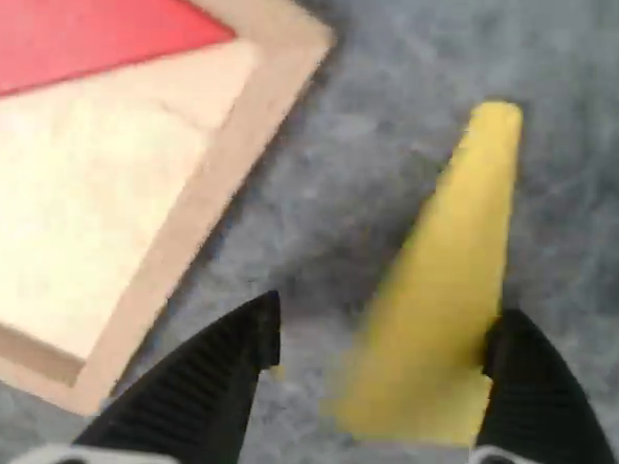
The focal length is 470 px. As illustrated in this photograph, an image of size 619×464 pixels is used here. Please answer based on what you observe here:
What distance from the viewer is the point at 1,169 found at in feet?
0.363

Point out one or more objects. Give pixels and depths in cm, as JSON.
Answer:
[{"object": "square wooden tray", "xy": [207, 191], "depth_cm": 10.4}, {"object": "yellow triangle", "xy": [459, 241], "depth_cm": 10.8}]

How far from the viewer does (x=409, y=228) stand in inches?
4.48

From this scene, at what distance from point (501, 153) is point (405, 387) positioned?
66mm

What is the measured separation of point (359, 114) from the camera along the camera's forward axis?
0.102 metres

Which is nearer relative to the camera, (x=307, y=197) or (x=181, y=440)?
(x=181, y=440)

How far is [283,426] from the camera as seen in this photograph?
15.0 centimetres

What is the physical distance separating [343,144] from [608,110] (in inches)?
2.12

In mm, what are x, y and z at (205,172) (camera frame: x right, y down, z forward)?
(-23, -13, 103)

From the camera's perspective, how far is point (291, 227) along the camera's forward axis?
11.6 centimetres

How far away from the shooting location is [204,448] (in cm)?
7.9

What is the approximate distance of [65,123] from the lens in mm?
105

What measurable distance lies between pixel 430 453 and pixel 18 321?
129 mm

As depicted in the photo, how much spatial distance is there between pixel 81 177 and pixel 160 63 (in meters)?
0.034

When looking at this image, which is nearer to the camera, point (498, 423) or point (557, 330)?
point (498, 423)

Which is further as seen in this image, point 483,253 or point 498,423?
point 483,253

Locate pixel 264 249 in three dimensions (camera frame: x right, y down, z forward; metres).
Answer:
(-0.011, 0.004, 0.120)

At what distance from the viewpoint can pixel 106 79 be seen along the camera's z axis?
0.100 metres
